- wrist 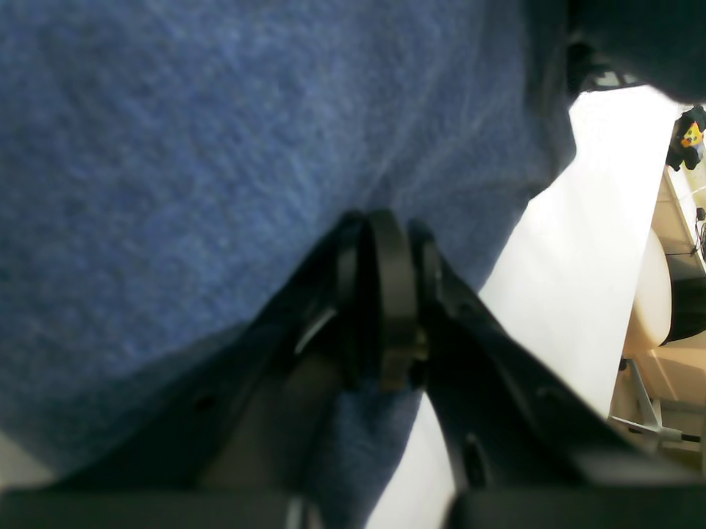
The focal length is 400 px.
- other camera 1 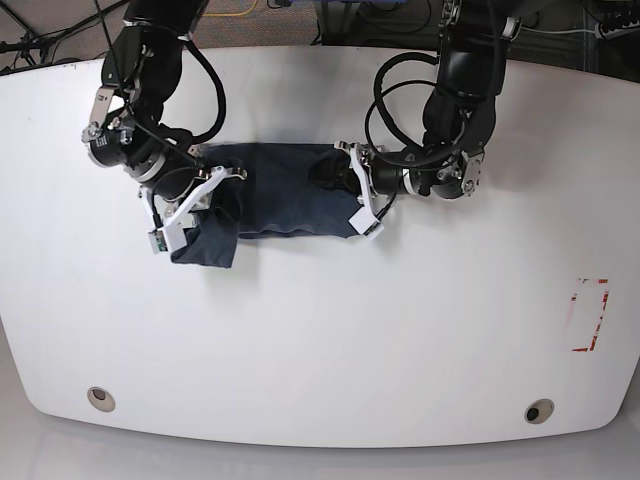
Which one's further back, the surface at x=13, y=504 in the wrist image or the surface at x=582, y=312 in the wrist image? The surface at x=582, y=312 in the wrist image
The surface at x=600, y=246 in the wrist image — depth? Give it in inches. 8.6 inches
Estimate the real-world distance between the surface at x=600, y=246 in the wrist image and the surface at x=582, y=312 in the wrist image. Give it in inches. 1.8 inches
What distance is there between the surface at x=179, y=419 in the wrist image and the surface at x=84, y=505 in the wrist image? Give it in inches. 0.6 inches
